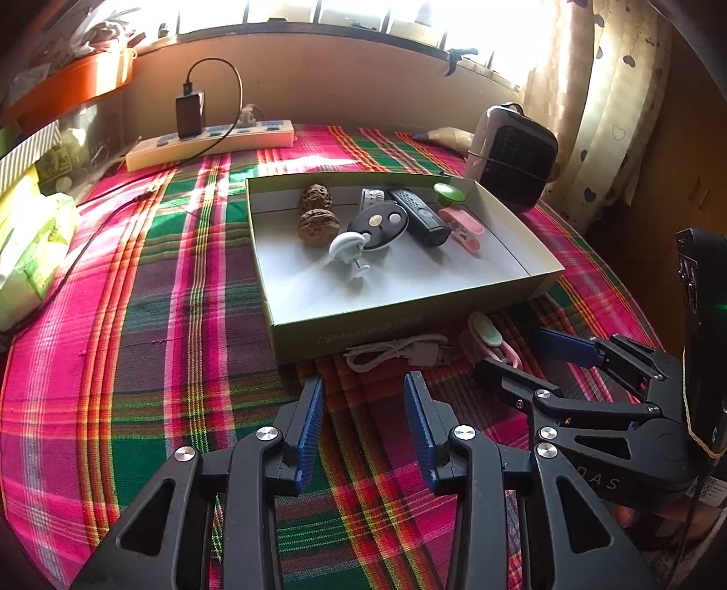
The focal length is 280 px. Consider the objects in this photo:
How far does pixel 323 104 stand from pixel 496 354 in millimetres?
556

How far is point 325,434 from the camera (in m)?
0.121

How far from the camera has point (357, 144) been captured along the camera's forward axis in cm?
38.8

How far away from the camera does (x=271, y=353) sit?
0.463ft

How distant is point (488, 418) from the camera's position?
14.0 cm

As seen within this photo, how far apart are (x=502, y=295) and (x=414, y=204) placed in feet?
0.355

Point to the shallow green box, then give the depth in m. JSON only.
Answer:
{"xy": [409, 318], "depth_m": 0.146}

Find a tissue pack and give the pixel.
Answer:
[32, 254]

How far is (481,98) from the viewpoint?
1.622 feet

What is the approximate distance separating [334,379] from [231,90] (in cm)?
55.8

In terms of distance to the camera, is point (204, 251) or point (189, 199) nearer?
point (204, 251)

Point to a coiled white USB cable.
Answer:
(400, 352)

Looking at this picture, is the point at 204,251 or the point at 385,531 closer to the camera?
the point at 385,531

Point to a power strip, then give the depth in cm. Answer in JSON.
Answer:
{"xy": [207, 140], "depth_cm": 28.0}

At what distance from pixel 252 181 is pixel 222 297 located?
9.7 cm

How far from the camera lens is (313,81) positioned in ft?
1.335

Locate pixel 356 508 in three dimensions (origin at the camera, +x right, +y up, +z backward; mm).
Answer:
(-3, -88, -101)

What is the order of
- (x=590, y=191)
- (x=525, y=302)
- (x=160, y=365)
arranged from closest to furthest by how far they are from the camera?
(x=160, y=365), (x=525, y=302), (x=590, y=191)

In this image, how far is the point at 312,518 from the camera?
95mm

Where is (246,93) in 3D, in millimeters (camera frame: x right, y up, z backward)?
(-223, 413, -383)

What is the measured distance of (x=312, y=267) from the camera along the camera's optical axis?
0.185m
